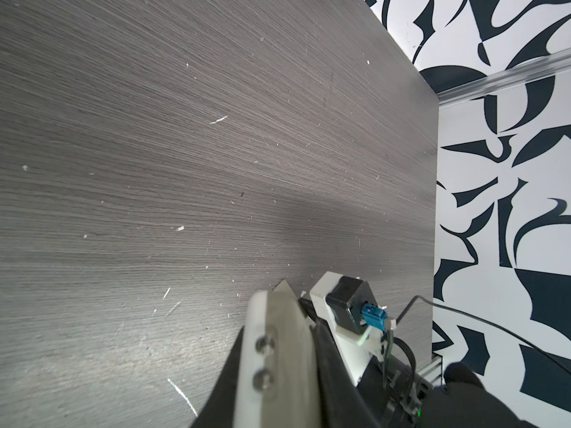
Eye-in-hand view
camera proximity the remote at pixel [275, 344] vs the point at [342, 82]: The remote at pixel [275, 344].
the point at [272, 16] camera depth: 306 millimeters.
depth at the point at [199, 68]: 244 millimeters.
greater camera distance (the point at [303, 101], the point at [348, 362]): The point at [303, 101].
